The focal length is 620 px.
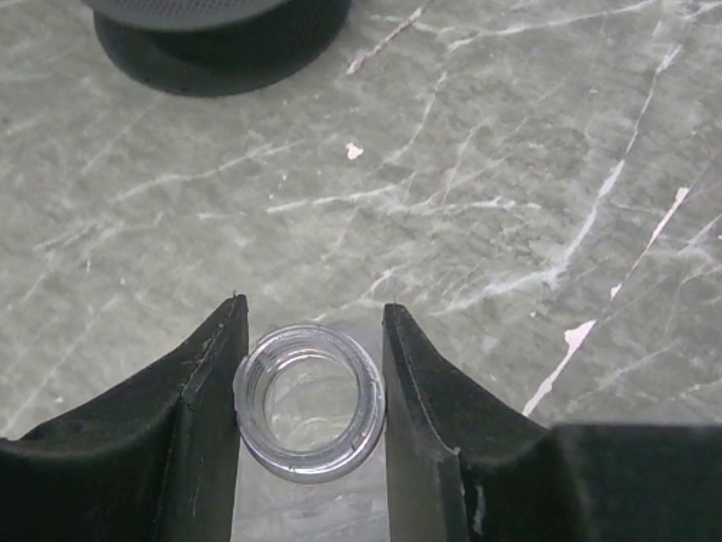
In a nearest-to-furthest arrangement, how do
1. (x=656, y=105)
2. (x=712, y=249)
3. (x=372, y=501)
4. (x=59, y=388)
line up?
(x=372, y=501) < (x=59, y=388) < (x=712, y=249) < (x=656, y=105)

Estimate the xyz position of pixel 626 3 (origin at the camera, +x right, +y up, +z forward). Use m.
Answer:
(0.195, 0.196, 0.449)

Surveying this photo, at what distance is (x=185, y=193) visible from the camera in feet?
1.300

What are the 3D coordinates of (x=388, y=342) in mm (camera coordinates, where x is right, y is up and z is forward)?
(5, -14, 125)

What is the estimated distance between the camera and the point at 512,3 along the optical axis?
1.481 ft

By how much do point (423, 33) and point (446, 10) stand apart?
0.028 meters

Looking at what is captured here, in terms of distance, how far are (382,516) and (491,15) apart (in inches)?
13.67

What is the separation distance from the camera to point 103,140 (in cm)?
41.4

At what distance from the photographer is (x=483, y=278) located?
369 mm

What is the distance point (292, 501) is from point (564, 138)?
0.910ft

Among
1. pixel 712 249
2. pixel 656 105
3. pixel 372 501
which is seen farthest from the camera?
pixel 656 105

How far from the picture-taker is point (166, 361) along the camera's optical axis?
0.344ft

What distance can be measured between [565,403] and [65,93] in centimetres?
38.9

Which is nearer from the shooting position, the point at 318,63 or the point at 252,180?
the point at 252,180

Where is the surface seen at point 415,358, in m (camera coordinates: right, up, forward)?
(0.009, -0.015, 0.106)

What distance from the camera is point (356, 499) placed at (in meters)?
0.323

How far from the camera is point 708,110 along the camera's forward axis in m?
0.410

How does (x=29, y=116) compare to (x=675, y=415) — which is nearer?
(x=675, y=415)

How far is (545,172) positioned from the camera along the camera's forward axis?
395mm

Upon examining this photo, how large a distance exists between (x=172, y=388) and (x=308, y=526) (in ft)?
0.832

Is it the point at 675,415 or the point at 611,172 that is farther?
the point at 611,172

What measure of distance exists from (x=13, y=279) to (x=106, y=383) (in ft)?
0.313

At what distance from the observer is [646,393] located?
1.117 feet
